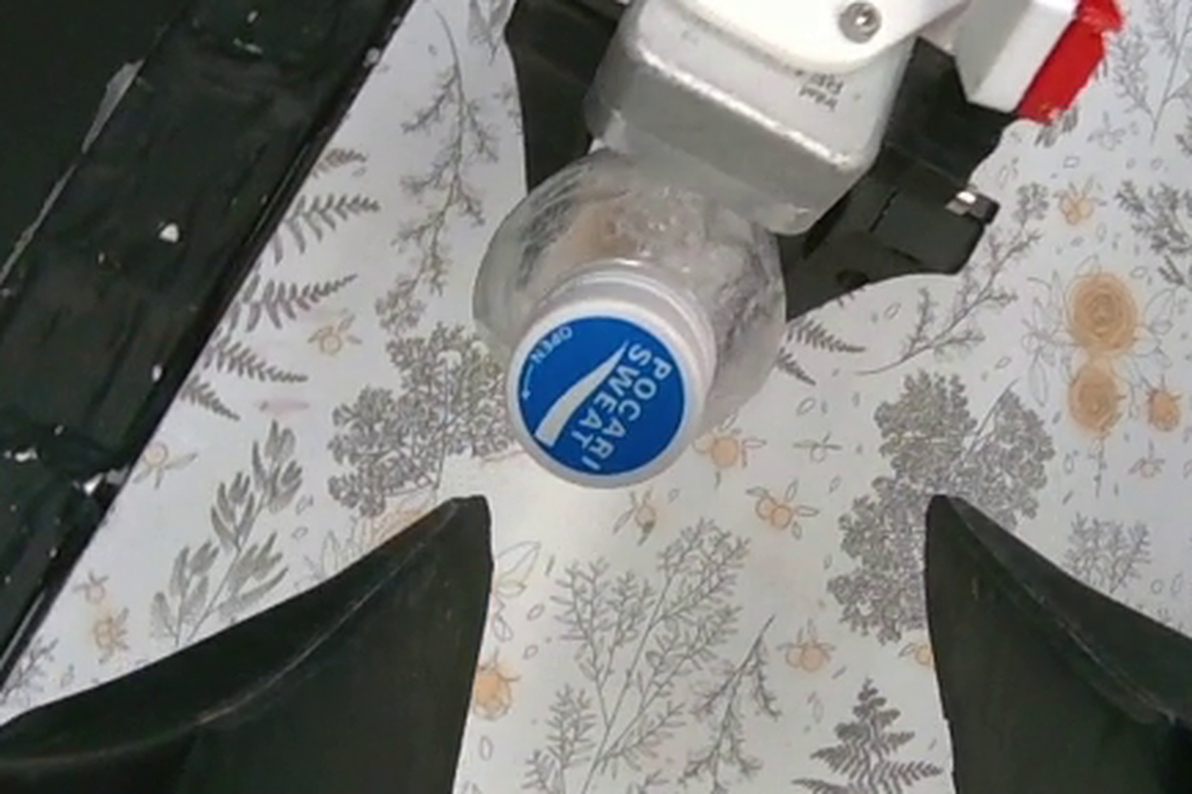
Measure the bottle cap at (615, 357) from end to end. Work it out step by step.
Actual span ≈ 3.1 cm
Edge pixels: (578, 481), (640, 275)
Apparent span = √((640 − 578)² + (481 − 275)²) = 215 px
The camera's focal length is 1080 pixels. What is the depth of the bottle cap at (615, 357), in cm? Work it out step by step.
Depth = focal length × actual span ÷ apparent span = 1080 × 3.1 ÷ 215 = 15.6 cm
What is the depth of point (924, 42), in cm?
16.7
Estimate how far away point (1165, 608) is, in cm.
50.7
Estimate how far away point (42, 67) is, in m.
0.388
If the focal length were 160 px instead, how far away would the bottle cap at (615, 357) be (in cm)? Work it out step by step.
Depth = focal length × actual span ÷ apparent span = 160 × 3.1 ÷ 215 = 2.3 cm
